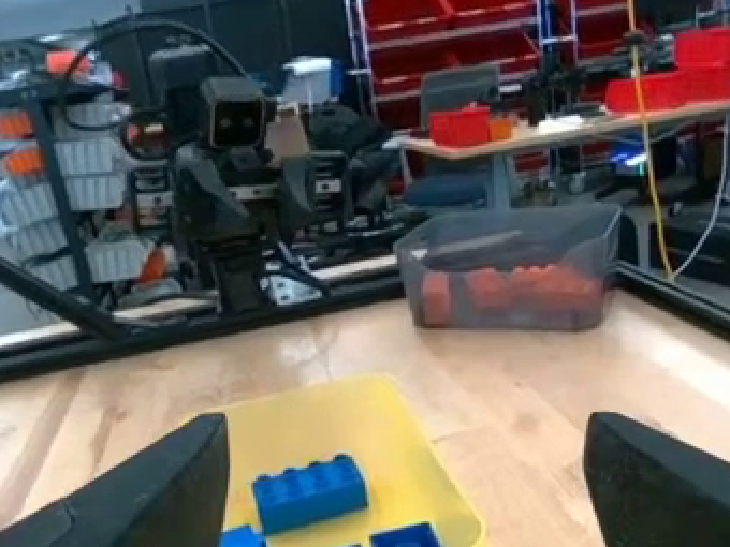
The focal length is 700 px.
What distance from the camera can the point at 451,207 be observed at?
3381mm

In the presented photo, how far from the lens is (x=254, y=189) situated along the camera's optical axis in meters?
0.563

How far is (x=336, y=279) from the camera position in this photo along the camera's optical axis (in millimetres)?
806

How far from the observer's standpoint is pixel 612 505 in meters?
0.096

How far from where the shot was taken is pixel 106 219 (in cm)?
267.3

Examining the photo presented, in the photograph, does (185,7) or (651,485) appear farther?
(185,7)

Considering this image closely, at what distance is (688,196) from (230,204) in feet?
12.258

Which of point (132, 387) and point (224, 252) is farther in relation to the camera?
point (224, 252)

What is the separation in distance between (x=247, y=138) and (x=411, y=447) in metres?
0.296

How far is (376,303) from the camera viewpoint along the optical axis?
0.757m

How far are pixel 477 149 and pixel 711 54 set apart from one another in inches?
37.46

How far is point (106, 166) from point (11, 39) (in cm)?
258.4

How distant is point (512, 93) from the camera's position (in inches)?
107.58

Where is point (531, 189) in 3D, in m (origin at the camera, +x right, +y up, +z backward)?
(1.033, 0.513, -4.422)

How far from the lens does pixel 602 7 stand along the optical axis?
13.451 ft

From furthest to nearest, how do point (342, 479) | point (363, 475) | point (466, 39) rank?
point (466, 39) → point (363, 475) → point (342, 479)

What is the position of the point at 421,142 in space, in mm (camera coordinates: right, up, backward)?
(216, 500, -2734)

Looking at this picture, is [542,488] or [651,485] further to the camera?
[542,488]

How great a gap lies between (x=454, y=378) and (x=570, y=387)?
0.297 ft

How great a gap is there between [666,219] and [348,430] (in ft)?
10.495

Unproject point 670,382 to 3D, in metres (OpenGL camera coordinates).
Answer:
(0.215, -0.078, -0.493)

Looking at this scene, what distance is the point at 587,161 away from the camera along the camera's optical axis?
4.367 metres

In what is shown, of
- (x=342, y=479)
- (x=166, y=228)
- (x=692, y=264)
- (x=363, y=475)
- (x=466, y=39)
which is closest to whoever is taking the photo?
(x=342, y=479)
